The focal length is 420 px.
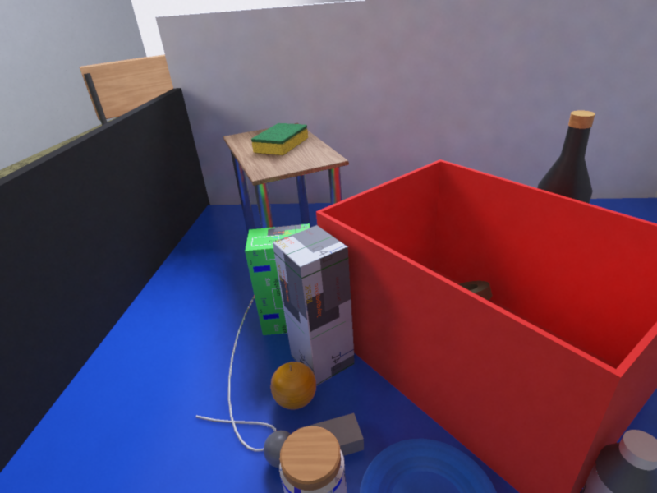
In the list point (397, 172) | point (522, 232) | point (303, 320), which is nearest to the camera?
point (303, 320)

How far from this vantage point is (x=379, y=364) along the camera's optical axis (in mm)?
594

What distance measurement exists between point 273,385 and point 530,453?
305 mm

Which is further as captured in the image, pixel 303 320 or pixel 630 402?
pixel 303 320

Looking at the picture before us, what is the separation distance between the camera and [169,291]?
2.669 ft

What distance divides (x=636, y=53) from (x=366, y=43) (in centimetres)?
54.6

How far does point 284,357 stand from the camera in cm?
64.7

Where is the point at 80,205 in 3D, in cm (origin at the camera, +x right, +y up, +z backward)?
(-38.9, 6.4, -65.6)

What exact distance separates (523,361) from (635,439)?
11.8 cm

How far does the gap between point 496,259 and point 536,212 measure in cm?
11.3

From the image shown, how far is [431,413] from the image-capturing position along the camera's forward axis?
536mm

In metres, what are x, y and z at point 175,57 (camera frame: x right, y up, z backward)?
(-0.347, 0.429, -0.950)

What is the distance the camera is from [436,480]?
1.539ft

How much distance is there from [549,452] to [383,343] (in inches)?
8.80

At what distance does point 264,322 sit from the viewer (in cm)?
67.6

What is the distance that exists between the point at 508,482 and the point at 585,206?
346 mm

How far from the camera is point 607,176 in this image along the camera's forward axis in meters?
0.99

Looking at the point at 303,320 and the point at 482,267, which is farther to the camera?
the point at 482,267

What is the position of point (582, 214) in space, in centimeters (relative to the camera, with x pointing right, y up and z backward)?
(32.9, 4.2, -54.3)

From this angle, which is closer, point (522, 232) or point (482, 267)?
point (522, 232)

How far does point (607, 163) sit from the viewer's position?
3.183 feet

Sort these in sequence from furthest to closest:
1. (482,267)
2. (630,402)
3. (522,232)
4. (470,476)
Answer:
(482,267) > (522,232) > (470,476) > (630,402)

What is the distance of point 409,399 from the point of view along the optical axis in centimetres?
56.6
